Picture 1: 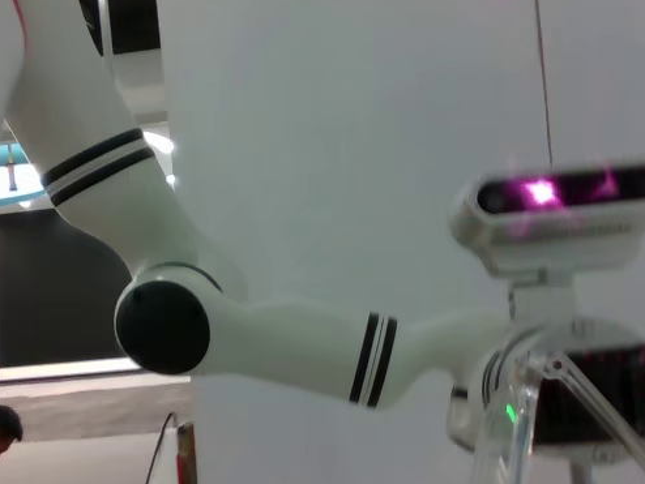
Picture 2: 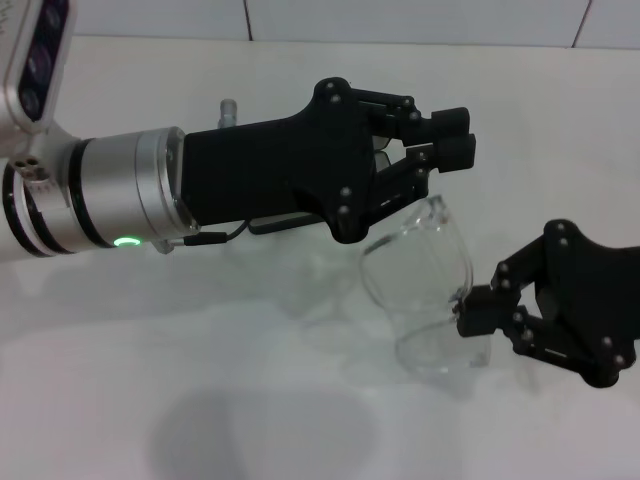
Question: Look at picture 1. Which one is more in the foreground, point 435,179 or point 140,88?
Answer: Point 435,179 is the nearer one.

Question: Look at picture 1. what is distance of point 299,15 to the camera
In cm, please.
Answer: That's 81.3 centimeters.

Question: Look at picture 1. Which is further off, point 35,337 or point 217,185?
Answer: Point 35,337, I'd say.

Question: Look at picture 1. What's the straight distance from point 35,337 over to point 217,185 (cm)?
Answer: Best guess: 489.8 centimeters.

